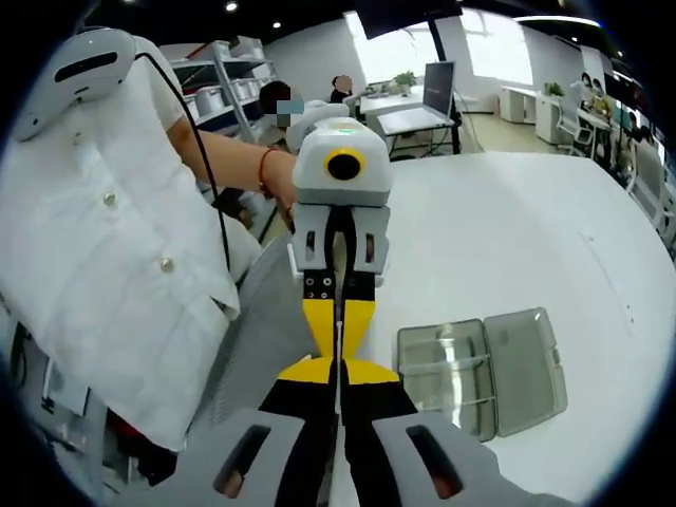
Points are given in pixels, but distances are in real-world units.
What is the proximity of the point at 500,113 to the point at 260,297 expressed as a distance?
5.316 m

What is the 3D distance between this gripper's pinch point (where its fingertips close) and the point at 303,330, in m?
0.199

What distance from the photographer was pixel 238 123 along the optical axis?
1.844 m

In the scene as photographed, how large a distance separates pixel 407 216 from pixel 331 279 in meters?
0.398

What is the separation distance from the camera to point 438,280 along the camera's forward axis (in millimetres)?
356

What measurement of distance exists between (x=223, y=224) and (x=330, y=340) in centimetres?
18.2

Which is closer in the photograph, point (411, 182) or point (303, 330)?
point (303, 330)

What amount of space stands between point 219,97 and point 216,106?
0.410 ft

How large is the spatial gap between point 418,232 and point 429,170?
0.300 metres

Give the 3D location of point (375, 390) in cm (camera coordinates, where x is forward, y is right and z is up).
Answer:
(7.4, 1.4, -5.1)

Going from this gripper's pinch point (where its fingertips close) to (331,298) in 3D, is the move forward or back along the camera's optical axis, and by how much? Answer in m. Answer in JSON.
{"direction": "forward", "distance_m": 0.021}

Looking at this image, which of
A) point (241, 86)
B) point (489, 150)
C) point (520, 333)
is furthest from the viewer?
point (489, 150)

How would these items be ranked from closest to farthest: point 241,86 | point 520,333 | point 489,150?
1. point 520,333
2. point 241,86
3. point 489,150

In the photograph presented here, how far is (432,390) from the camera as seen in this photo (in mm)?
239

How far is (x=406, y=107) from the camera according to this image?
165.8 cm

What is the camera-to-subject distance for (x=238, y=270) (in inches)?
10.39

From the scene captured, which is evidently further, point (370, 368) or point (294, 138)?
point (294, 138)

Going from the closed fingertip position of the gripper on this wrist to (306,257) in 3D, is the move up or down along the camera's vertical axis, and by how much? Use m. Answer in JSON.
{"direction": "up", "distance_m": 0.063}

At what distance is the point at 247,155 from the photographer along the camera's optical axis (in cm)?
29.3

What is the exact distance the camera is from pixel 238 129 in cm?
182.2

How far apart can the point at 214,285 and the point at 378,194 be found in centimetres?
17.6

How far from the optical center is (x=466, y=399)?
0.212m

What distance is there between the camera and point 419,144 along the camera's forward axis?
2.553m

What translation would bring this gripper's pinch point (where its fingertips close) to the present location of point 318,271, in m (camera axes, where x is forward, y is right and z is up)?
(0.031, -0.018, 0.052)

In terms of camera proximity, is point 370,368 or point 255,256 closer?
point 370,368

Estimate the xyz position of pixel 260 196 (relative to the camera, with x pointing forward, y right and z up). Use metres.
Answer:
(2.165, -0.818, 0.638)

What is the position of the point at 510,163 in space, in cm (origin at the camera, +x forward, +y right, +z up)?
(54.3, 58.5, 32.4)
